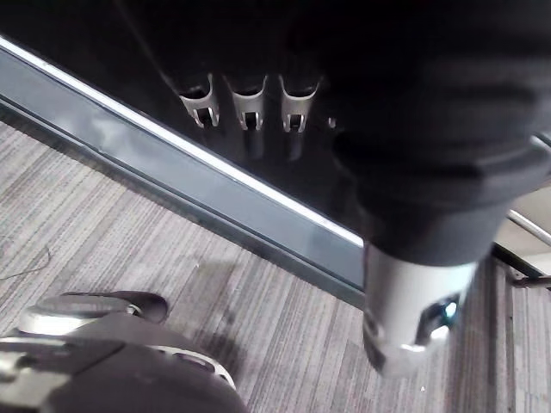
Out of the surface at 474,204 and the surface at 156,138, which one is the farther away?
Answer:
I think the surface at 156,138.
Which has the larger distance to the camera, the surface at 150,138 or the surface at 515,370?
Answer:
The farther one is the surface at 515,370.
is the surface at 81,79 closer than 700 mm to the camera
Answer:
Yes.
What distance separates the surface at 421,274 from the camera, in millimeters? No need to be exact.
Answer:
77 mm from the camera.
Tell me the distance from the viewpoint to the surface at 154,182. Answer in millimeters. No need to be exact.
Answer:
Roughly 458 mm.
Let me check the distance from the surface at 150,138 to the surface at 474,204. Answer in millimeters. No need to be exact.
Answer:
About 527 mm apart.
